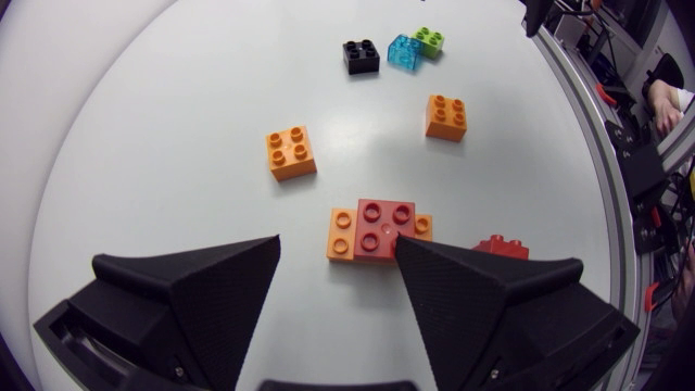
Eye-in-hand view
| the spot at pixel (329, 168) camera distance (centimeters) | 18.5 |
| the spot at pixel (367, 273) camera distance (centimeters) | 14.9 |
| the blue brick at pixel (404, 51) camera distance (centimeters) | 21.9 |
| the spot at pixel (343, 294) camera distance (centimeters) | 14.4 |
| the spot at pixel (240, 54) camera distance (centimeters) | 26.5 |
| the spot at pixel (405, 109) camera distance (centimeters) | 20.7 |
